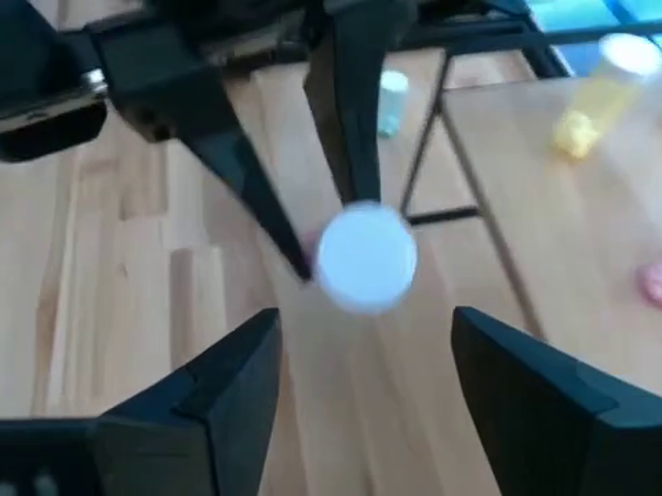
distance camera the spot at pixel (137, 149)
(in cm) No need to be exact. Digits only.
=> 43
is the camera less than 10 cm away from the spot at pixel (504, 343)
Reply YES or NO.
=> YES
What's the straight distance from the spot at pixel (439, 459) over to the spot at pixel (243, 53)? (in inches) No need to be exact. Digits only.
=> 11
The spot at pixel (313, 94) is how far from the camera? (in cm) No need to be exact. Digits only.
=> 17
